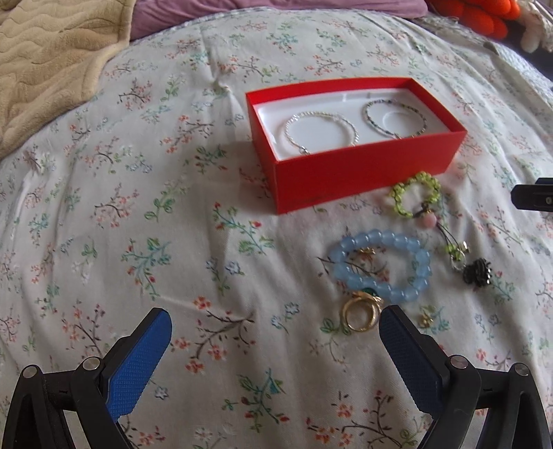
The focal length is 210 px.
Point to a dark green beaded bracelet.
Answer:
(394, 117)

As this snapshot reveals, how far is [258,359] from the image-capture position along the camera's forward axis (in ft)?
0.474

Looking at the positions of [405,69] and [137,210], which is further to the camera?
[405,69]

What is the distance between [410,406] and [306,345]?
0.086m

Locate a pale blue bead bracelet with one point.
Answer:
(380, 269)

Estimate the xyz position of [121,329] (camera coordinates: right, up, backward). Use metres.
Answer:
(-0.115, -0.072, -0.153)

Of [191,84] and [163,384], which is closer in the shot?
[163,384]

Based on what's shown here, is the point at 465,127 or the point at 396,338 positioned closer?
the point at 396,338

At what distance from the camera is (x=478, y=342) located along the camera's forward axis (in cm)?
13.6

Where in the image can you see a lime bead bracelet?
(414,194)

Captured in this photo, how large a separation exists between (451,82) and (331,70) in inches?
8.25

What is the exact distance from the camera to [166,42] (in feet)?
1.011

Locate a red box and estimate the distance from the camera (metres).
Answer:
(363, 176), 0.184 metres

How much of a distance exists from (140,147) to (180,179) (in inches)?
3.22

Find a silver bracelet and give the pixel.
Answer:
(319, 133)

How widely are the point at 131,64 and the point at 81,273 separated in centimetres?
34.0

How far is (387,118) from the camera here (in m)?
0.203

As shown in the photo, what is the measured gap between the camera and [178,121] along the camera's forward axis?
249 millimetres

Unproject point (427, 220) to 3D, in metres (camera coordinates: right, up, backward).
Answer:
(0.123, 0.009, -0.182)

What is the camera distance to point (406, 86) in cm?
21.4

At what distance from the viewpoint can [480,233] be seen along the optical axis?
0.175m

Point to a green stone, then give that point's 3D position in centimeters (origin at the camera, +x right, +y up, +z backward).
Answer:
(361, 311), at (5.7, -5.3, -15.9)

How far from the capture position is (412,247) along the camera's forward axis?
177 mm
